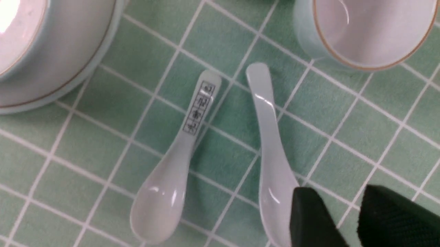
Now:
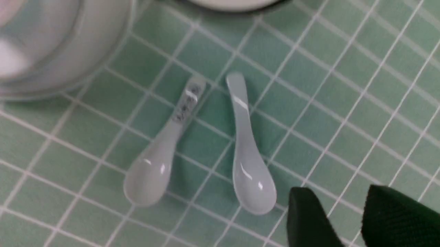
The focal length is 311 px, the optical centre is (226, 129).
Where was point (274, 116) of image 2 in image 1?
[310, 120]
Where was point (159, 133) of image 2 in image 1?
[169, 147]
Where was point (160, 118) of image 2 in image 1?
[170, 129]
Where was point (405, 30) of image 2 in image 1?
out of view
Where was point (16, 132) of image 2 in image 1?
[12, 150]
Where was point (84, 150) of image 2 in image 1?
[85, 168]
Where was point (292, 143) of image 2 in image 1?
[334, 156]
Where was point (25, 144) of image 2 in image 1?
[23, 164]
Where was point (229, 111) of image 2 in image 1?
[254, 117]
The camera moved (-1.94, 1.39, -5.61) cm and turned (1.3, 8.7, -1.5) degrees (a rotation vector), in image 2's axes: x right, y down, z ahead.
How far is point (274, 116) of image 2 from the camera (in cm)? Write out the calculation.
Same point in image 1: (310, 120)
Lens distortion: small
With the camera's turn undone = (310, 120) rotated by (-1.3, -8.7, 1.5) degrees = (261, 129)
Parallax in x = 261 - 274 = -13 px
Pixels from centre = 261 - 226 = 35 px
Depth = (focal length * move right - pixels from centre * move ahead) / parallax = (311 * (-1.94) - 35 * (-5.61)) / (-13) = (-603.34 - (-196.35)) / (-13) = -406.99 / (-13) = 31.3 cm
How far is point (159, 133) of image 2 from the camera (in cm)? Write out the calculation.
Same point in image 1: (169, 147)
Lens distortion: small
With the camera's turn undone = (169, 147) rotated by (-1.3, -8.7, 1.5) degrees = (118, 153)
Parallax in x = 118 - 159 = -41 px
Pixels from centre = 118 - 226 = -108 px
Depth = (focal length * move right - pixels from centre * move ahead) / parallax = (311 * (-1.94) - (-108) * (-5.61)) / (-41) = (-603.34 - 605.88) / (-41) = -1209.22 / (-41) = 29.5 cm
